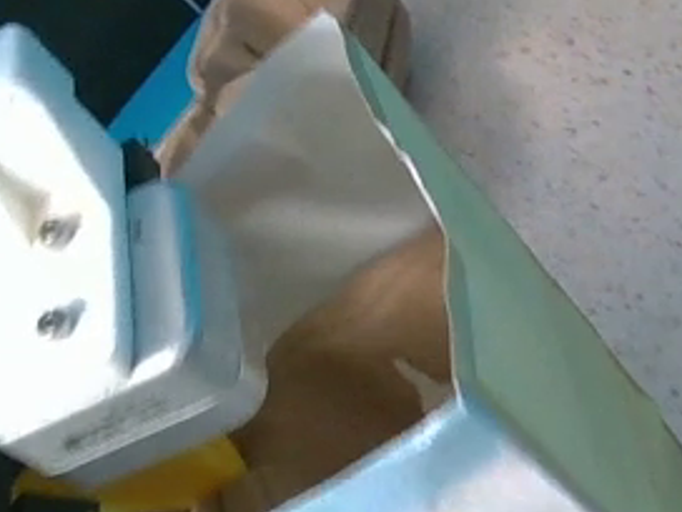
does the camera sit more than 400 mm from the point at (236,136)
No
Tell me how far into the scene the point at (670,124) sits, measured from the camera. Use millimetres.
478
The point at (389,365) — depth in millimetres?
276
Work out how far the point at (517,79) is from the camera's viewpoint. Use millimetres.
547
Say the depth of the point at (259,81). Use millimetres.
232
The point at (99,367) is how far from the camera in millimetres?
161
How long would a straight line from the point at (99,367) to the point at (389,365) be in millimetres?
126
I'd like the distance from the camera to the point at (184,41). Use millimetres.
758
